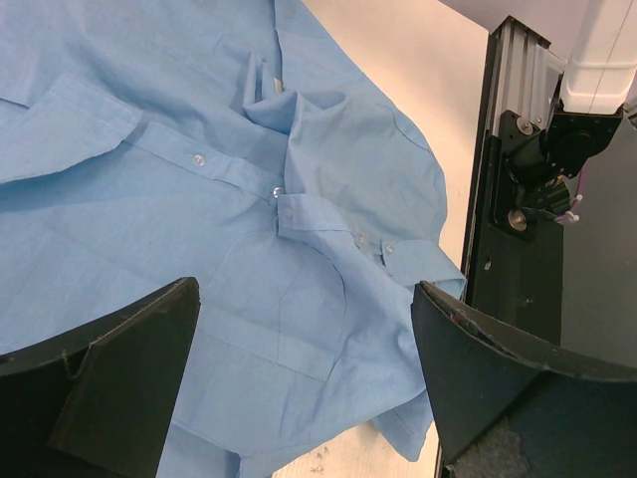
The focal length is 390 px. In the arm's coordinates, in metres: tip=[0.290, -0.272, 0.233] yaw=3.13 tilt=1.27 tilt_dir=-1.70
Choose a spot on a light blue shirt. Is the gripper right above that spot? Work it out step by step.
Light blue shirt: pixel (160, 159)
Spot straight below the gripper: (232, 343)
Offset right in the picture ≈ -0.079 m
Offset up in the picture ≈ 0.162 m
Picture right, in the arm's axes = (cos(yaw), sin(yaw)) = (cos(3.13), sin(3.13)) = (-1.000, 0.012)
Picture up, in the arm's axes = (-sin(yaw), cos(yaw)) = (-0.012, -1.000)
Move = offset right × picture right + offset up × picture up = -0.079 × (-1.000, 0.012) + 0.162 × (-0.012, -1.000) = (0.077, -0.163) m
Target = tip + move = (0.290, -0.272) + (0.077, -0.163) = (0.367, -0.435) m
Length of the move = √(0.077² + (-0.163)²) = 0.180 m
Lined up (within 0.02 m)? 0.180 ≥ 0.02, so no
